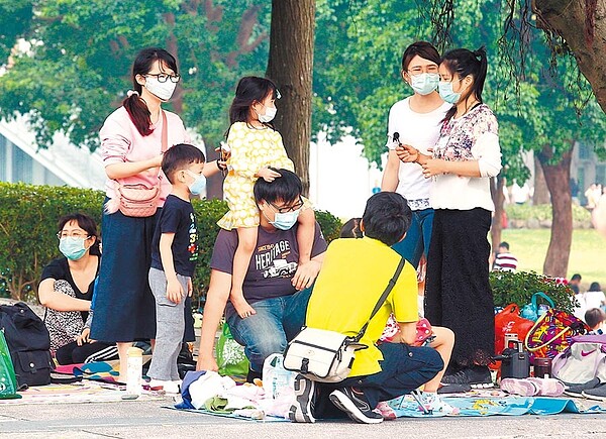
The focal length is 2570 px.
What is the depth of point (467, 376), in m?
15.172
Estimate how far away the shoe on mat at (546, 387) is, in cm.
1465.6
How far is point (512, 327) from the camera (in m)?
16.234
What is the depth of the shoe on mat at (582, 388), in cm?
1479.7
